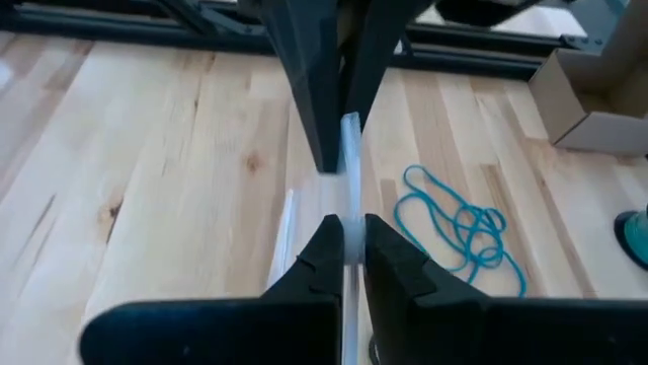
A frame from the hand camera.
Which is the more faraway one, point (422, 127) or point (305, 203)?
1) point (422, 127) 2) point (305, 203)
1) point (422, 127)
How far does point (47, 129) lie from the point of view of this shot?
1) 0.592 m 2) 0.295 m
2) 0.295 m
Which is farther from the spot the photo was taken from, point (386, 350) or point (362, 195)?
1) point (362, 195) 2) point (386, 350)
1) point (362, 195)
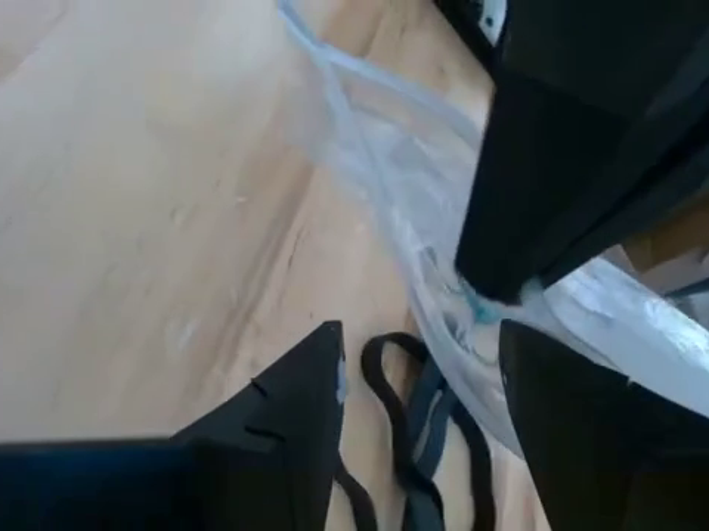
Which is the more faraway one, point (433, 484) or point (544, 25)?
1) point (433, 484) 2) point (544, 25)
1) point (433, 484)
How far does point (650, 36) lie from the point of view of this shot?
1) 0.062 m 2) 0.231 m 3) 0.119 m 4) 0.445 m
1) 0.062 m
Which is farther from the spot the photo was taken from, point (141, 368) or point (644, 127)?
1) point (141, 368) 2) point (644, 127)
1) point (141, 368)
